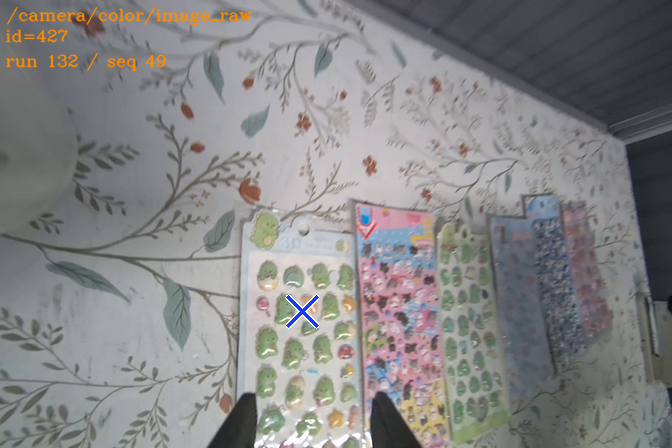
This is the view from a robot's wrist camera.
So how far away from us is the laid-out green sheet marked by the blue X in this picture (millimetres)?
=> 207 millimeters
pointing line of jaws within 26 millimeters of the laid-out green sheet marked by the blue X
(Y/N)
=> N
